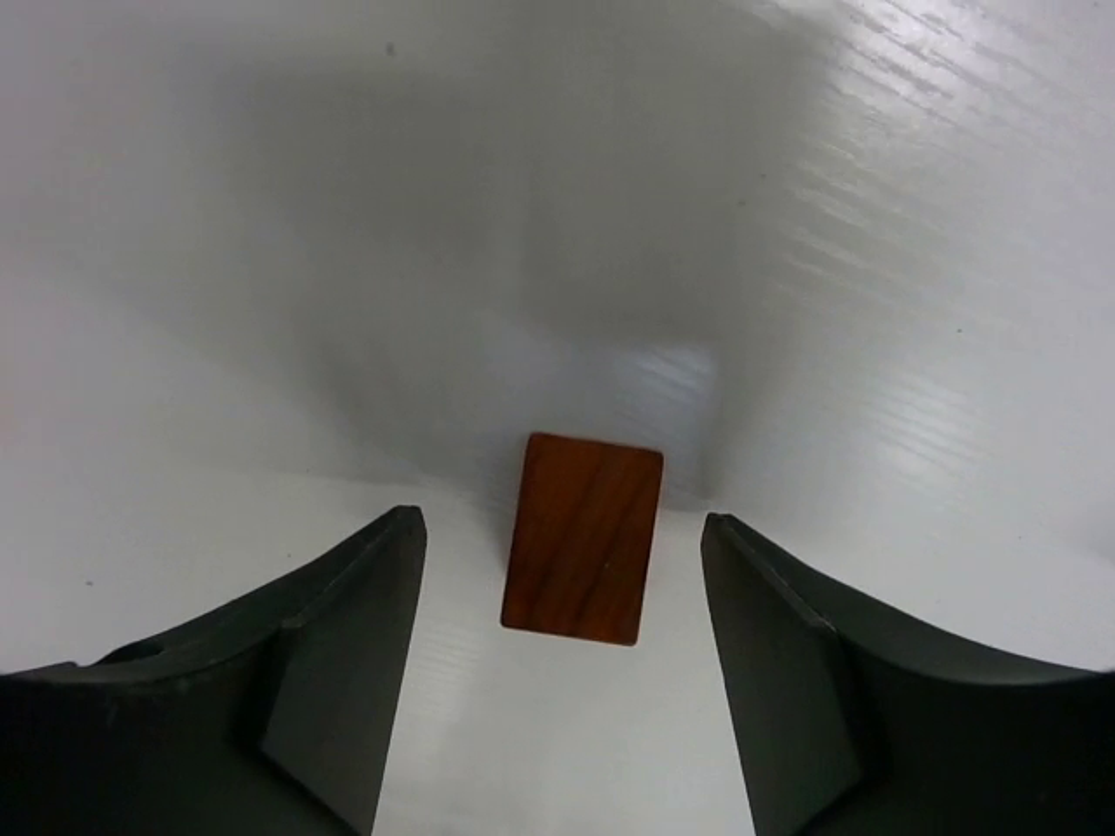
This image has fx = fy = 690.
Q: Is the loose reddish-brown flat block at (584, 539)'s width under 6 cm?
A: yes
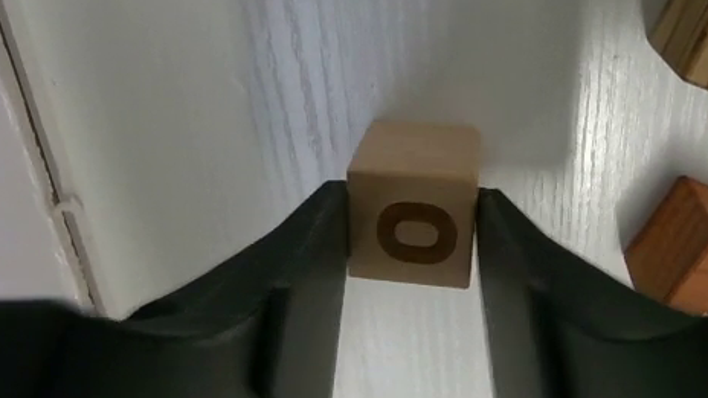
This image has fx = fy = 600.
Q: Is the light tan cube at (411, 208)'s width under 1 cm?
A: no
